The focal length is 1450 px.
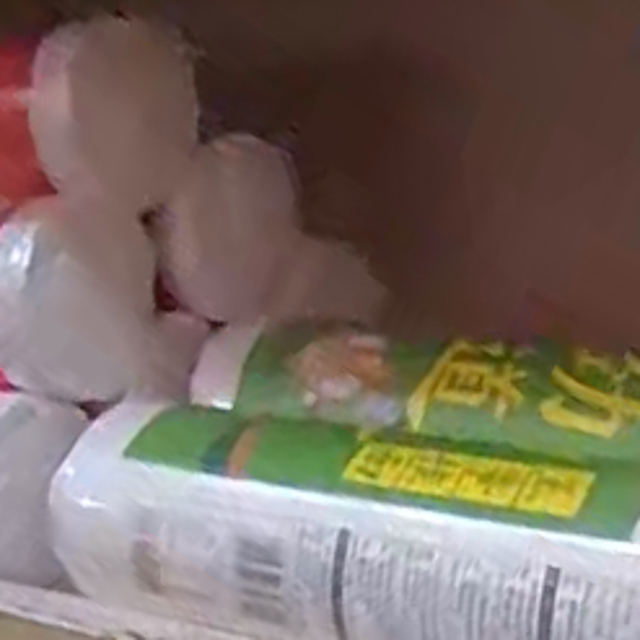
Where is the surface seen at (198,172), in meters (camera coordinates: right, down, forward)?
(-0.043, -0.052, 0.517)

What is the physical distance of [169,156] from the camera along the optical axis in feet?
1.65

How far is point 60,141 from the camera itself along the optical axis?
1.527 ft

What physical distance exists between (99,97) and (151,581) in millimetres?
158

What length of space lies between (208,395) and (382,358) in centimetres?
6.4

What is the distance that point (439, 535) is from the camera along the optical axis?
36.2 centimetres

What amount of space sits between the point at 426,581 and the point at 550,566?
33mm

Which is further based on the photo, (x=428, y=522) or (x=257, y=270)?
(x=257, y=270)

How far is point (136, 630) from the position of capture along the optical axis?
16.22 inches

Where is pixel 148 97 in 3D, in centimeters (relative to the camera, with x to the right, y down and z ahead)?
(-5.6, -7.3, 48.2)

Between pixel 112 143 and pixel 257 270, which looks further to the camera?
pixel 257 270

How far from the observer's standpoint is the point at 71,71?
465mm

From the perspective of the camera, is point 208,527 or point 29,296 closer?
point 208,527

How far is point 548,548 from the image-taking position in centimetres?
34.6

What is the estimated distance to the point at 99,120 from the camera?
1.528 feet

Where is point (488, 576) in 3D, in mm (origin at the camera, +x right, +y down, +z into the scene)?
(41, 63, 353)

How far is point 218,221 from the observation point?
533mm

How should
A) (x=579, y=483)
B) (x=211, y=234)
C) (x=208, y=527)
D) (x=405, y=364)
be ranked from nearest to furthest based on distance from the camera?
(x=579, y=483)
(x=208, y=527)
(x=405, y=364)
(x=211, y=234)

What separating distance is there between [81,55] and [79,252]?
63mm

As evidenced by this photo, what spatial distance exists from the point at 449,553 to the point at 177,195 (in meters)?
0.20

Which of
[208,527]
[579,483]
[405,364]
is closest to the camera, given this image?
[579,483]

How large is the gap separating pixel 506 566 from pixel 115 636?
0.13 metres

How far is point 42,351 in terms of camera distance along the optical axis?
47.4cm
